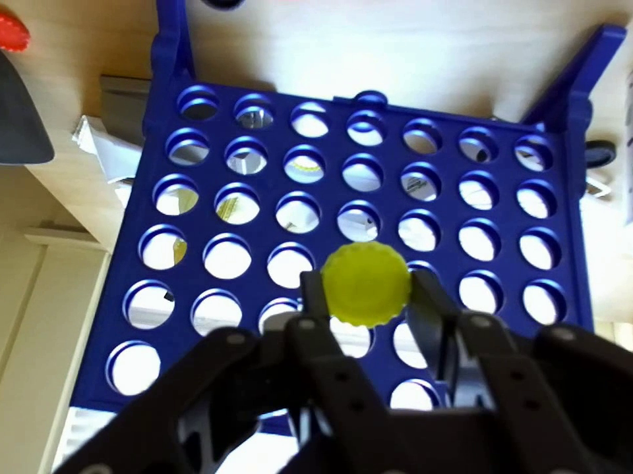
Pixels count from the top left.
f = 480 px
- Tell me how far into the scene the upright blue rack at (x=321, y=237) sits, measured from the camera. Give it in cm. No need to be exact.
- 26 cm.
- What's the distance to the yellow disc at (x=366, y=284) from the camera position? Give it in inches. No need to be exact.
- The yellow disc at (x=366, y=284) sits about 6 in away.
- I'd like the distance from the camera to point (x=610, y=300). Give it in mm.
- Approximately 740 mm.
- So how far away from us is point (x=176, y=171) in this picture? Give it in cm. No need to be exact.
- Around 26 cm.
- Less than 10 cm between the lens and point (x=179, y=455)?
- Yep.
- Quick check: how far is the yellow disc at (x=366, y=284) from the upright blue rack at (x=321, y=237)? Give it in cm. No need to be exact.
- I'd say 10 cm.
